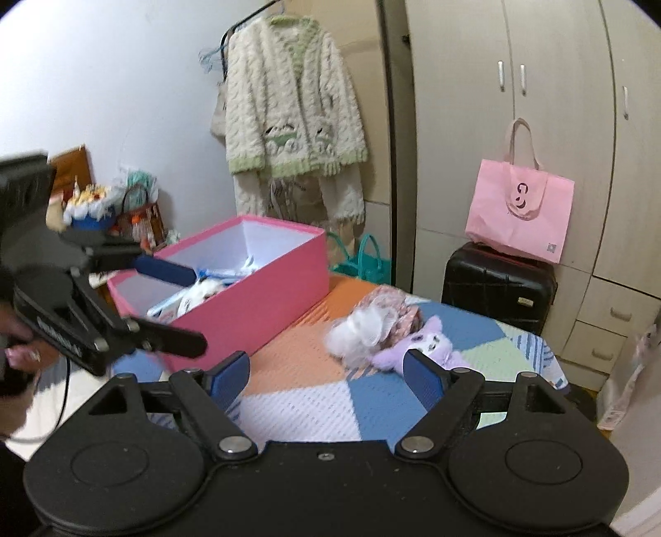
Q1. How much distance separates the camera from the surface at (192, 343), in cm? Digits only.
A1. 17.0

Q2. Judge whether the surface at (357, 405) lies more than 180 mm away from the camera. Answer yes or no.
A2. yes

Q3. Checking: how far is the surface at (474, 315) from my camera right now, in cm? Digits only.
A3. 42.7

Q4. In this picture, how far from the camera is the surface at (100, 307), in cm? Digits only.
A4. 13.3

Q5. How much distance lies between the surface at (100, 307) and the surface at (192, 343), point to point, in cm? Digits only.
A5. 6.0

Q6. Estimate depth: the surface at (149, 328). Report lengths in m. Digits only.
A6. 0.146

